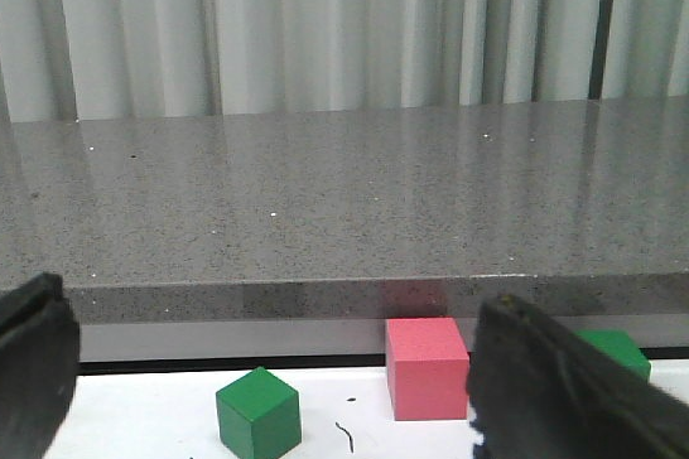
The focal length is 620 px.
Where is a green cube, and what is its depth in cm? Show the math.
Pixel: (258, 420)
Edge pixels: (234, 381), (285, 453)
Span in pixels = √((285 - 234)² + (453 - 381)²) = 88 px
True span ≈ 6.8 cm
Depth = focal length · true span / span in pixels = 620 · 6.8 / 88 = 47.9 cm
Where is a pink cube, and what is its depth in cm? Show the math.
Pixel: (427, 367)
Edge pixels: (425, 318), (428, 420)
Span in pixels = √((428 - 425)² + (420 - 318)²) = 102 px
True span ≈ 8.4 cm
Depth = focal length · true span / span in pixels = 620 · 8.4 / 102 = 51.1 cm
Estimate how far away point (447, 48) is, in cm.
114.0
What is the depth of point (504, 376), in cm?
9.5
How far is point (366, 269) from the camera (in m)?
0.573
